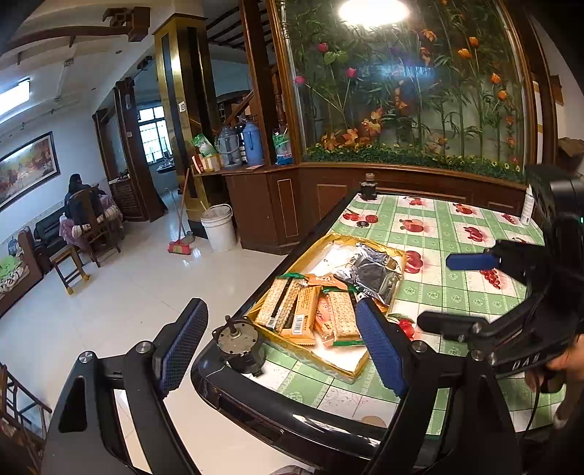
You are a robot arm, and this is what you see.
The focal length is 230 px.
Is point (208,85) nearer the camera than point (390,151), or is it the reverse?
Point (390,151).
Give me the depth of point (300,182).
5.4 ft.
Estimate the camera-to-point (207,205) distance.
7.1 ft.
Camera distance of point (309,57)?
4.0 ft.
